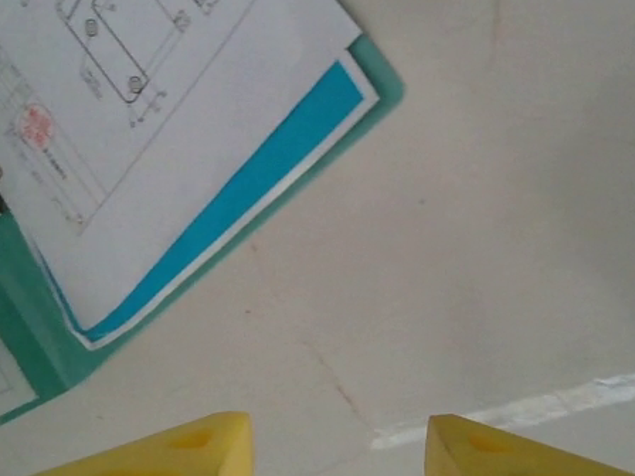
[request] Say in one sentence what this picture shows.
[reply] The picture shows papers, including a printed technical-looking drawing, on a green backing on a pale surface, with two yellow gripper fingers at the bottom of the view.
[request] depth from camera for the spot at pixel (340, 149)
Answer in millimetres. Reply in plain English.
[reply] Depth: 212 mm.
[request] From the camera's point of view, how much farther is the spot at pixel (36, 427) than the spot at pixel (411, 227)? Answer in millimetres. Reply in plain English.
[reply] That's about 144 mm.
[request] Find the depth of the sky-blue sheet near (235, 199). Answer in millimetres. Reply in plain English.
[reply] Somewhere near 240 mm.
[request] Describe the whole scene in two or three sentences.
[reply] A green folder or clipboard lies on a pale, slightly marked surface, holding a white sheet printed with a line drawing and a red stamp-like mark. A blue sheet with a white border shows from beneath the drawing. Two yellow gripper fingers reach in from the bottom edge, and a whitish strip runs across the surface at the lower right.
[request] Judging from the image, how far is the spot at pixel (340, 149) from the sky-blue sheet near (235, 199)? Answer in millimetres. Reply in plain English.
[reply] roughly 54 mm
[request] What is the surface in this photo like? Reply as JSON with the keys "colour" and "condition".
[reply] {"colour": "pale beige-grey", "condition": "lightly marked, with small specks and faint scratches"}
